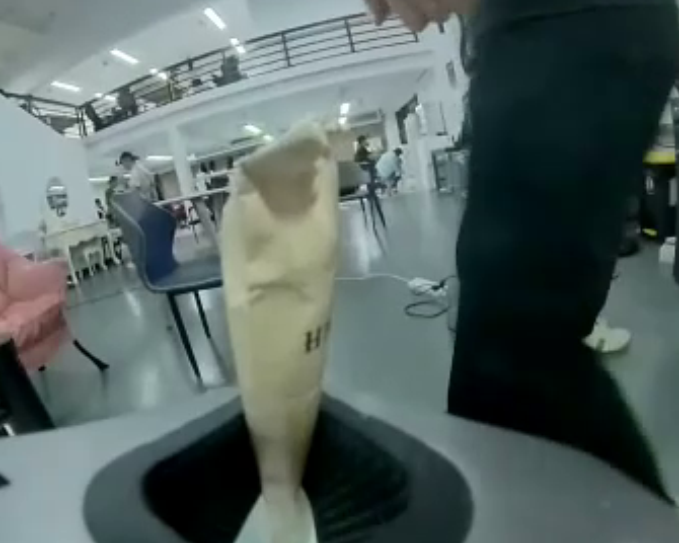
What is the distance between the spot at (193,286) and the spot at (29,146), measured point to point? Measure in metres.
roughly 4.03 meters
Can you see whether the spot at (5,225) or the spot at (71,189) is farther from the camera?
the spot at (71,189)
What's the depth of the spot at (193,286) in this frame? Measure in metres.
roughly 1.05 meters
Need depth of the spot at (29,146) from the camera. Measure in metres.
roughly 2.49 meters
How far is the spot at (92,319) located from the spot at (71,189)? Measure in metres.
roughly 2.99 meters
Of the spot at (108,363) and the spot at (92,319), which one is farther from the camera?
the spot at (92,319)
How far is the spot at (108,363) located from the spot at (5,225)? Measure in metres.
roughly 2.82 meters
